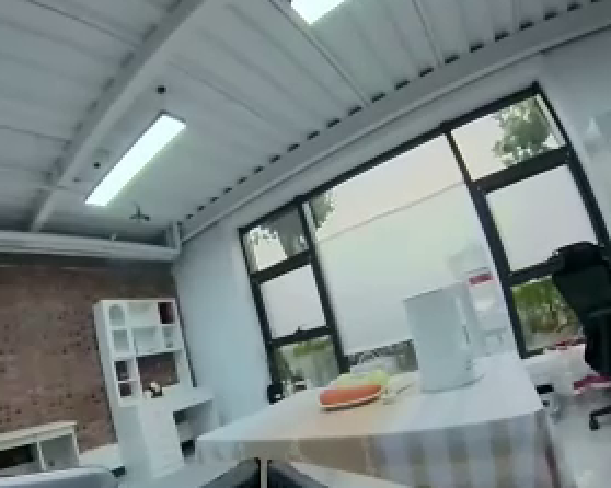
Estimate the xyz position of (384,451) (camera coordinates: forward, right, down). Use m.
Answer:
(0.506, 0.148, 0.360)

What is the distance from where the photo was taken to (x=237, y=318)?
364.5cm

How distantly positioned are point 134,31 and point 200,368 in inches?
139.80

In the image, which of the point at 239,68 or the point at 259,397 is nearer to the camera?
the point at 239,68

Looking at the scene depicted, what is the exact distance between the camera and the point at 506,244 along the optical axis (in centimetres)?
262.8

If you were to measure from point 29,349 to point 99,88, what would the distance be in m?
2.447

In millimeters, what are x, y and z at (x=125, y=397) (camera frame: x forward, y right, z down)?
(2853, -1852, 1547)

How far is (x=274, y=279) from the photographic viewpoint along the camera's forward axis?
3801 millimetres

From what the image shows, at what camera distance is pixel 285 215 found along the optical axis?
3.823 m

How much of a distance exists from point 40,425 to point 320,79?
3.919 meters

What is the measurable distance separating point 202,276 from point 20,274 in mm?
2088

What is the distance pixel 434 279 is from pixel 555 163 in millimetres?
1439

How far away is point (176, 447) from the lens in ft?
8.627

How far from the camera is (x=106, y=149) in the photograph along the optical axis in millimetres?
2457

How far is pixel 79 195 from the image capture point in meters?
2.653

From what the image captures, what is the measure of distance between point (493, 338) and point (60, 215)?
157.95 inches

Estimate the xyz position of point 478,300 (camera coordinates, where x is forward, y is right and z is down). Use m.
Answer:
(2.172, 1.211, 0.363)

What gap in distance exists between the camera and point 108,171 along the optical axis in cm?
222.0

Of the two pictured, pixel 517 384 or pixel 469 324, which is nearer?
pixel 517 384

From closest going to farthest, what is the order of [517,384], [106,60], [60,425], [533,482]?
[533,482] < [517,384] < [106,60] < [60,425]

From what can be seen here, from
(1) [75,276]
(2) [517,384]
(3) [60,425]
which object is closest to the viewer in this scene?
(2) [517,384]

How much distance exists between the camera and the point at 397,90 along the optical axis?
2896 mm

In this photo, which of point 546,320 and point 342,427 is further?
point 546,320
